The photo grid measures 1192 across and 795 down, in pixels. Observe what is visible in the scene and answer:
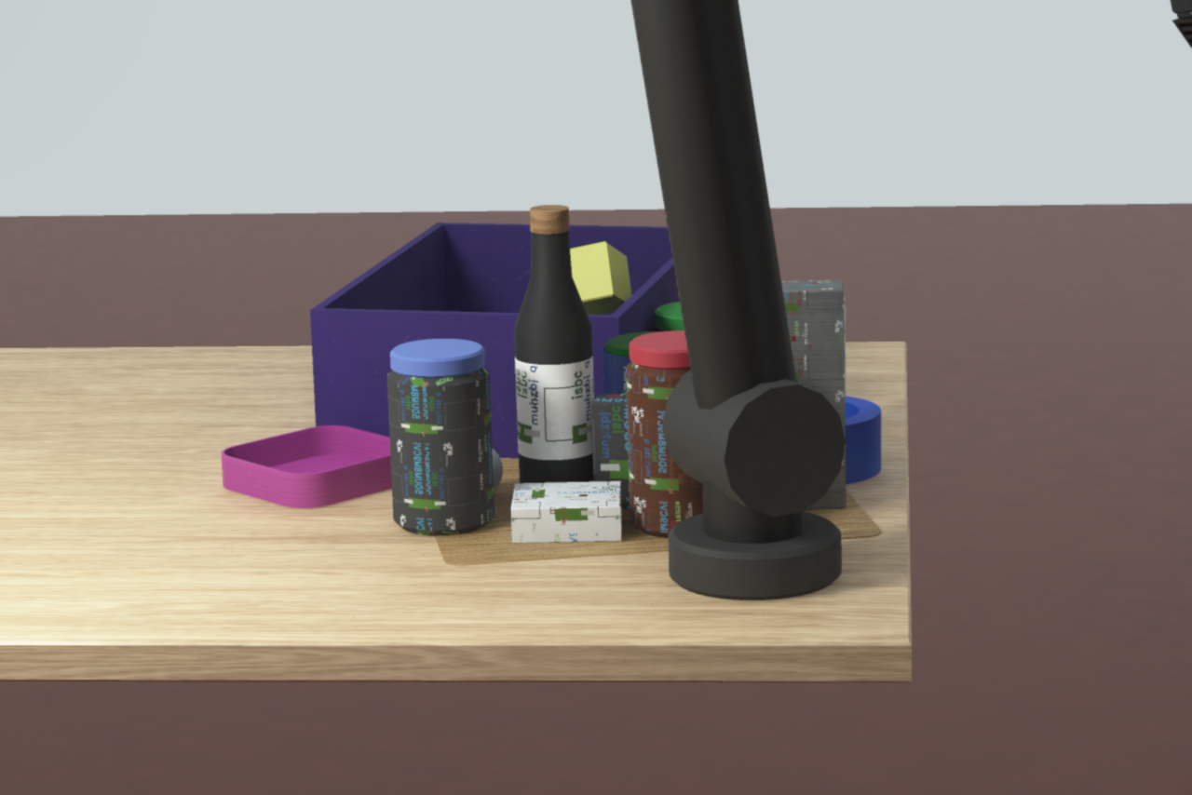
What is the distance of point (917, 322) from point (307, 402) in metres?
3.293

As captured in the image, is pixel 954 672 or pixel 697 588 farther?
pixel 954 672

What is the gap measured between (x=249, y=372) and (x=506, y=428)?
16.34 inches

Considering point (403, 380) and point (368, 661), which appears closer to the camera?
point (368, 661)

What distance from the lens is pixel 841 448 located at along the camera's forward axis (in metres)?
2.368

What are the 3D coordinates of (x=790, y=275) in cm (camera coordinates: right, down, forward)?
(37.9, -23.9, 659.0)

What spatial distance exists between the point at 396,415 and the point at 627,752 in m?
1.496

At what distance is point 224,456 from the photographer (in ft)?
8.800

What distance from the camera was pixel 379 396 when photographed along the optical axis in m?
2.772

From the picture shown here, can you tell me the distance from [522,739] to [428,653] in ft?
5.688

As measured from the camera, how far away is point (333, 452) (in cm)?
277.2

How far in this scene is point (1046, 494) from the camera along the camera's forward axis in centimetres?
499.6

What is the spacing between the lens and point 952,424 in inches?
213.17

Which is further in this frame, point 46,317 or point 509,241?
point 46,317

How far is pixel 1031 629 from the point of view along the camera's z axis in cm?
437.0

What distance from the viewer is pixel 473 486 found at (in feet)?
8.318

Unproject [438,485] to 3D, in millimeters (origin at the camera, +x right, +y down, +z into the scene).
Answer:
(-118, 66, 2526)
